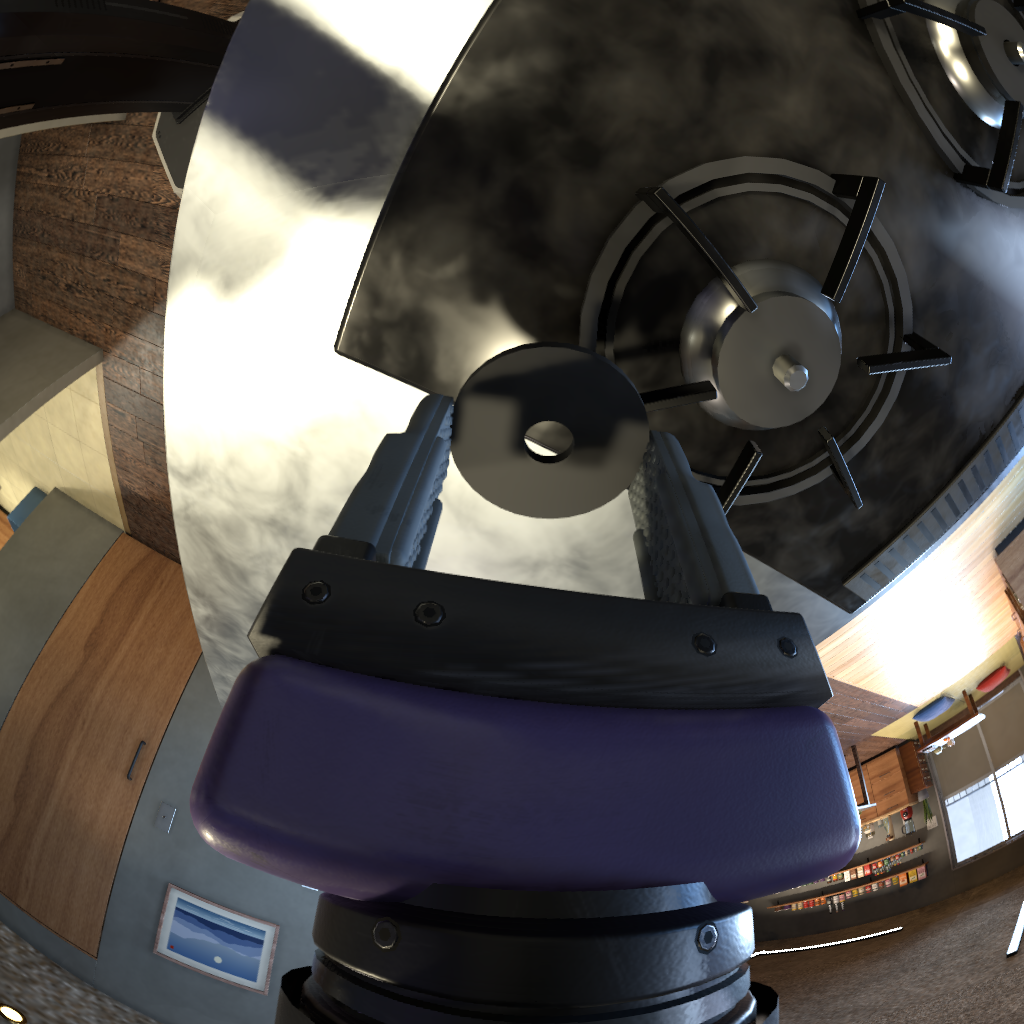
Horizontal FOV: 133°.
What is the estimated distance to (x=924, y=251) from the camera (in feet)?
0.444

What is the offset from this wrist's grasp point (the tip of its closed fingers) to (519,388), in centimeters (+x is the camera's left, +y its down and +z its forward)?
(1.0, -1.5, -1.8)

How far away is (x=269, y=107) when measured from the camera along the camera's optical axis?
133 mm

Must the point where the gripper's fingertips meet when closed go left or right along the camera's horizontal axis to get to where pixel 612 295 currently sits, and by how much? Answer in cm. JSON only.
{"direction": "right", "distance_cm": 3.6}

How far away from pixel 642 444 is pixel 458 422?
6.2 centimetres

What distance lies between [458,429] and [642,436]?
0.061m

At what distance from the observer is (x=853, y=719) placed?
2643 millimetres

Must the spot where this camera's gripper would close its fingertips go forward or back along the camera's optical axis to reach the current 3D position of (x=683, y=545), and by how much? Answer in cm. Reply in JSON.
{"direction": "back", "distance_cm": 5.1}

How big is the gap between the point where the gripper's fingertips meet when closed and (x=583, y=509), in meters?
0.029

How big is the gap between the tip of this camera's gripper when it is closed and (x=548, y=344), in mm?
38

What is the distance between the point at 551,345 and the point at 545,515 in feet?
0.217

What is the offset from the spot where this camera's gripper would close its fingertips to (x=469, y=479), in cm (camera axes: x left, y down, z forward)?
(2.7, 1.1, 0.6)

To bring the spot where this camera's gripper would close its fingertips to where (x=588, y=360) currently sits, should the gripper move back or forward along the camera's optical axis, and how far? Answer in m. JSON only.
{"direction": "back", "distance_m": 0.026}

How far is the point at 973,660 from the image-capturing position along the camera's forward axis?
2.118 meters

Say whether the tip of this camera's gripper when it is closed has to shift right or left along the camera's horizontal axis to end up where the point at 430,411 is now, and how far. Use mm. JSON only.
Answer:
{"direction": "left", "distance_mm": 37}

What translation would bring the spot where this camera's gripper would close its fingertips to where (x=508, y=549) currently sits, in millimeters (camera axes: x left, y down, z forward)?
(15, 51, 173)

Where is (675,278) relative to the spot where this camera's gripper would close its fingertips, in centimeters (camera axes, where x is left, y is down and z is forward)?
(-6.6, -8.9, 2.9)

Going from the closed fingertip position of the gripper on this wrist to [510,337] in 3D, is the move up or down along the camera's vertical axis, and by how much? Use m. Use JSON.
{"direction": "up", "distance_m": 0.065}

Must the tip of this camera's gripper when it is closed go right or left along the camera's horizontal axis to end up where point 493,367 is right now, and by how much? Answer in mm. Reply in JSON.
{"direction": "left", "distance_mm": 18}

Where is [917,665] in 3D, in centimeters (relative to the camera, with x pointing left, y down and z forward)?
(-293.2, 111.0, 208.0)
